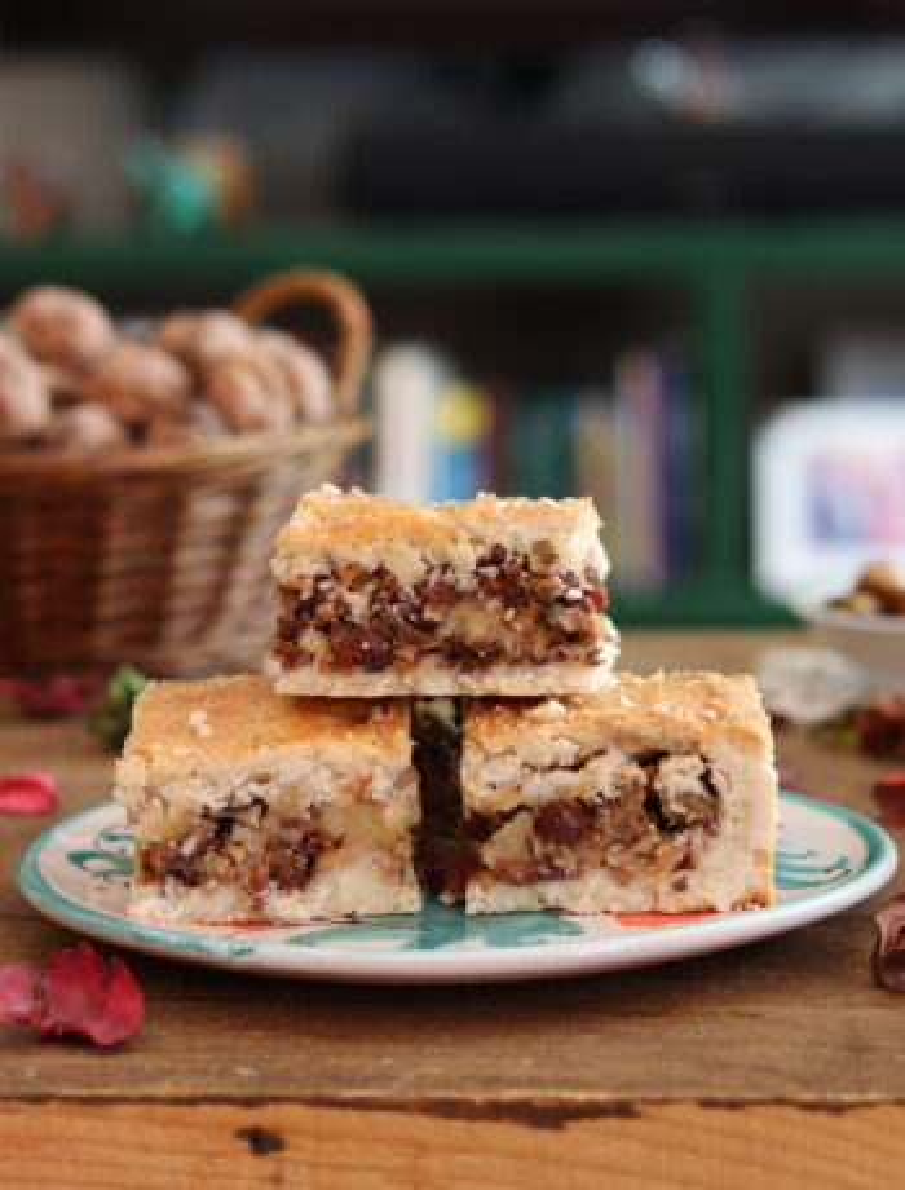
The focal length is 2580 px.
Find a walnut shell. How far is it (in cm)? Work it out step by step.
Location: (138, 384)
Opposite edges: (86, 378), (190, 389)
Size in the image = sqrt((190 - 86)**2 + (389 - 378)**2) = 105 px
Actual size ~ 3.0 cm
Distance = focal length * actual size / size in the image = 2580 * 3.0 / 105 = 73.7 cm
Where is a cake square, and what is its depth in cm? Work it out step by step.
Location: (440, 598)
Opposite edges: (277, 596), (606, 601)
Size in the image = sqrt((606 - 277)**2 + (601 - 596)**2) = 329 px
Actual size ~ 6.9 cm
Distance = focal length * actual size / size in the image = 2580 * 6.9 / 329 = 54.1 cm
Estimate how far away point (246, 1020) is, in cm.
47.1
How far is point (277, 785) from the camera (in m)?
0.509
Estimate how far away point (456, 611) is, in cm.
54.6
